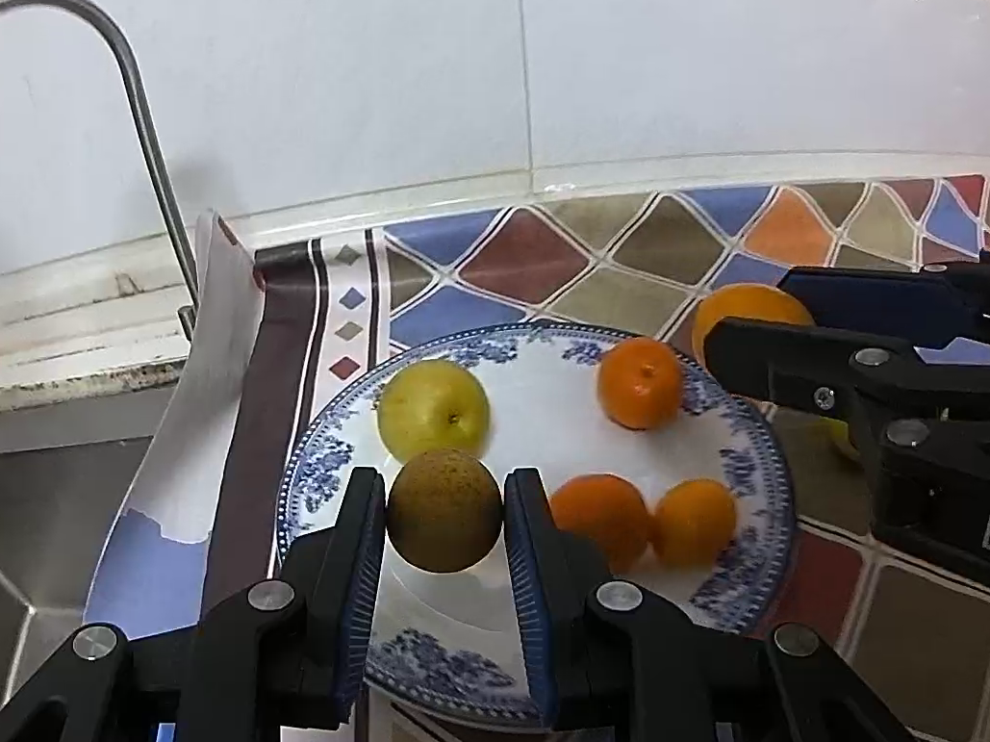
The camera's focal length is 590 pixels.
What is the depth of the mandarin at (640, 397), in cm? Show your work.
True span ≈ 4.2 cm
Endpoints: (637, 338), (643, 430)
Apparent span = √((643 − 637)² + (430 − 338)²) = 92 px
Depth = focal length × true span ÷ apparent span = 590 × 4.2 ÷ 92 = 26.9 cm
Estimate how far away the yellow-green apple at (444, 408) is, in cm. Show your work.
True span ≈ 4.8 cm
Endpoints: (376, 415), (490, 404)
Apparent span = √((490 − 376)² + (415 − 404)²) = 115 px
Depth = focal length × true span ÷ apparent span = 590 × 4.8 ÷ 115 = 24.6 cm
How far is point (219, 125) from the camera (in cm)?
35.5
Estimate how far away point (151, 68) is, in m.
0.325
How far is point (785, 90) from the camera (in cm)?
38.5
